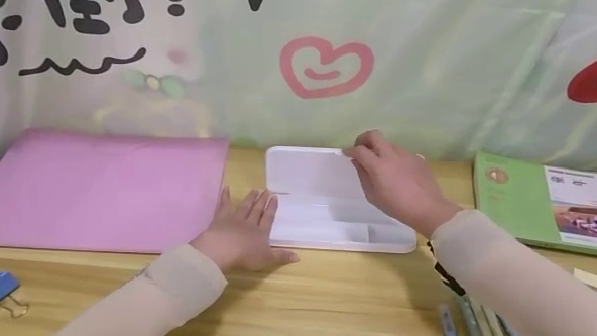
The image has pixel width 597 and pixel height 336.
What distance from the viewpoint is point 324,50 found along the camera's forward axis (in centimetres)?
61.3

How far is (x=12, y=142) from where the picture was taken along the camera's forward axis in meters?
0.72

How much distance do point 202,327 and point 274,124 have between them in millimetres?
349

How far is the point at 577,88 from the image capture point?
626 millimetres

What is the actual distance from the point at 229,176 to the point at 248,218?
0.418 ft

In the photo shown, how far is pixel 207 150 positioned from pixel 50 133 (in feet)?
0.86

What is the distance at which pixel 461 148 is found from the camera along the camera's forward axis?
72.5 cm

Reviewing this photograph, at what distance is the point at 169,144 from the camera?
0.75 meters

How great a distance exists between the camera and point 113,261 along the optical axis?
0.58 meters

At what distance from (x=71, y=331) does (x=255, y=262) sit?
0.20m

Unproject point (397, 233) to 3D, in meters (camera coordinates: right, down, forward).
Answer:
(0.129, 0.095, 0.613)

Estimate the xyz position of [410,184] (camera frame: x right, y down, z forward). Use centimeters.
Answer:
(12.0, 2.0, 51.1)

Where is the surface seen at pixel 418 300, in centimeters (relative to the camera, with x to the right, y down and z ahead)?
(14.3, 17.5, 55.6)

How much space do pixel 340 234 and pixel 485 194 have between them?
8.49 inches

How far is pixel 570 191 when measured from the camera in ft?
2.23

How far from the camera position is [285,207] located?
0.64 m

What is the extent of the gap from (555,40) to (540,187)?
0.23m

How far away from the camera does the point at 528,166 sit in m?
0.71
